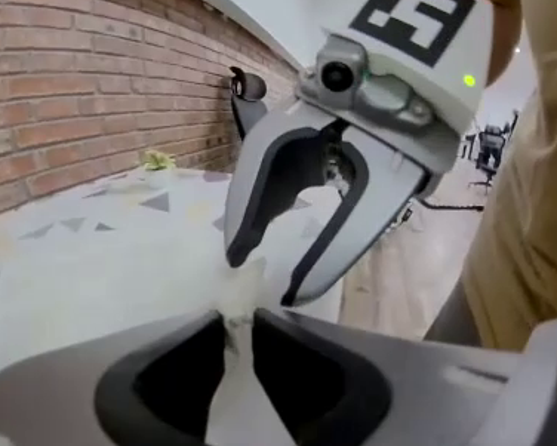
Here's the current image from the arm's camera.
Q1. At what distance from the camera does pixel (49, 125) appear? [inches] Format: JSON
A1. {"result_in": 12.5}

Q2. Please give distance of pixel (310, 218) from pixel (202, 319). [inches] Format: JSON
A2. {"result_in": 10.5}

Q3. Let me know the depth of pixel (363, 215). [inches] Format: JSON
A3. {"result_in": 4.4}

